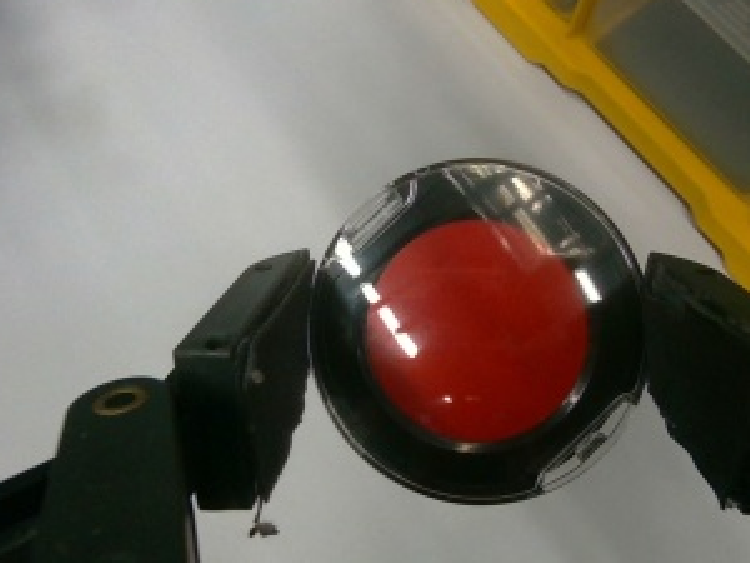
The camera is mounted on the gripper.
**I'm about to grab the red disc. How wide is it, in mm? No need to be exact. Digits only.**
35

